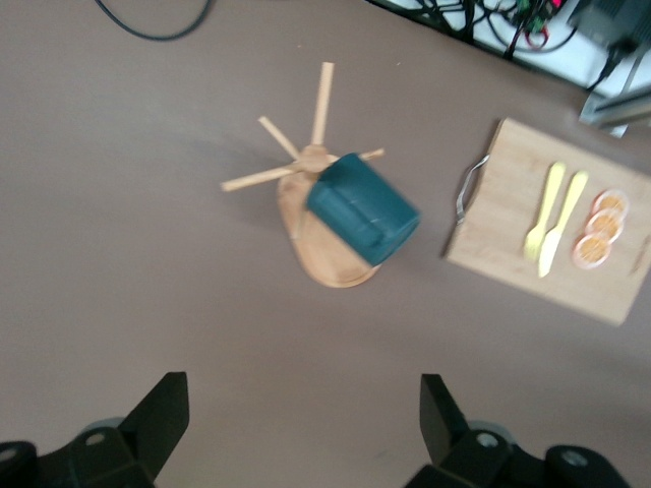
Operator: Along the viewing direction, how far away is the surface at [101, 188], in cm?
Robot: Roughly 60.8 cm from the viewpoint.
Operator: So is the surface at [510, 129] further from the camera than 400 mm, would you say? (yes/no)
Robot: yes
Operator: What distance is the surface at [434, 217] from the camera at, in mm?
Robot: The camera is 641 mm from the surface at [434, 217].
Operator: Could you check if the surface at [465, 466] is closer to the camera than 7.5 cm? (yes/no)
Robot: no
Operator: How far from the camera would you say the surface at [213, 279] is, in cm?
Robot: That's 63.4 cm.
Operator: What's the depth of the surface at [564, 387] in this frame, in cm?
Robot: 68.9 cm.
